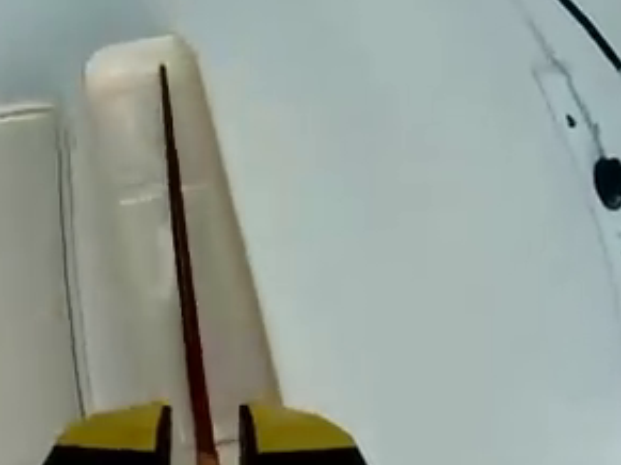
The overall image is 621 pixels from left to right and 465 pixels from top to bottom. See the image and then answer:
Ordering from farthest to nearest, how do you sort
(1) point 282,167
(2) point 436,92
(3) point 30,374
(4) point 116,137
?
1. (2) point 436,92
2. (1) point 282,167
3. (4) point 116,137
4. (3) point 30,374

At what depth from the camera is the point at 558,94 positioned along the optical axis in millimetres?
287

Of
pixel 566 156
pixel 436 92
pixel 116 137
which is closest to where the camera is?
pixel 116 137

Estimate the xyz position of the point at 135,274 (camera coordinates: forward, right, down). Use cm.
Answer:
(17.5, -7.1, 1.8)

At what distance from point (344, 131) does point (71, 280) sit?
0.481 feet

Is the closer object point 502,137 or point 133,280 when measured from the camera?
point 133,280

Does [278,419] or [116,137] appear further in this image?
[116,137]

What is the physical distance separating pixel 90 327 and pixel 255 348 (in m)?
0.07

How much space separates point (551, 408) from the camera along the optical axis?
235mm

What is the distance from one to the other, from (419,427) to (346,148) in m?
0.14

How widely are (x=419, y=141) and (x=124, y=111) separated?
151mm

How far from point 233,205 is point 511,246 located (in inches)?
6.26

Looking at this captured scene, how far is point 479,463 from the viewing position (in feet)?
0.70

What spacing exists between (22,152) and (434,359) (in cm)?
22.0

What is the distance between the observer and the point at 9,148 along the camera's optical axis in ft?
0.55

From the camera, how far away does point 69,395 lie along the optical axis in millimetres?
160

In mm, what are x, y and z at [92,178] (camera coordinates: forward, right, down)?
(179, -94, -24)

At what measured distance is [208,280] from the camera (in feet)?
0.59

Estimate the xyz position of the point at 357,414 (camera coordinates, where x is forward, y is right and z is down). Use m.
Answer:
(0.197, 0.025, 0.083)

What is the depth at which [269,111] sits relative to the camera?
0.21 m

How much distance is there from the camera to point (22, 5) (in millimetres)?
184

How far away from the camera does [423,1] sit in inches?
10.37
